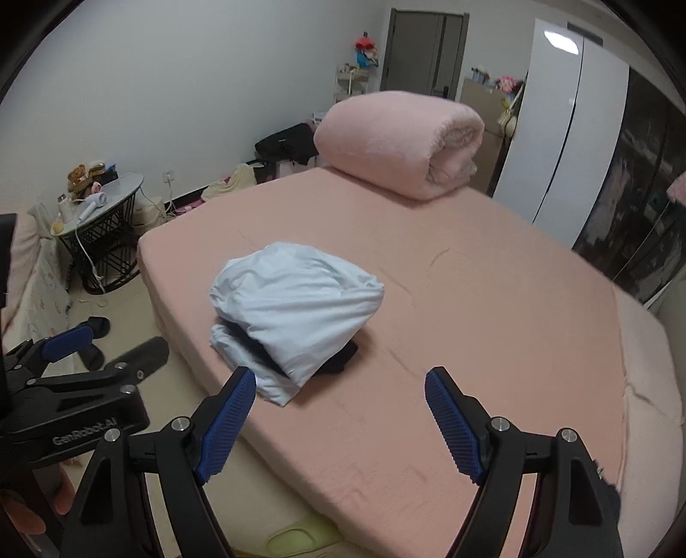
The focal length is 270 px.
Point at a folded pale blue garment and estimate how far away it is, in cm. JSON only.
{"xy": [292, 305], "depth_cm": 40.5}
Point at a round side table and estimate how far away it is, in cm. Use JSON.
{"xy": [127, 187], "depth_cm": 106.6}
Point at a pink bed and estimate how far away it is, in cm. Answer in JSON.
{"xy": [493, 301], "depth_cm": 66.1}
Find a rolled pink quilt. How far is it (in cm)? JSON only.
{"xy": [399, 142], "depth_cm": 82.8}
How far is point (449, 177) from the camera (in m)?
1.06
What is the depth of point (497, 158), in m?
1.73
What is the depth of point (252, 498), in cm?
64.9
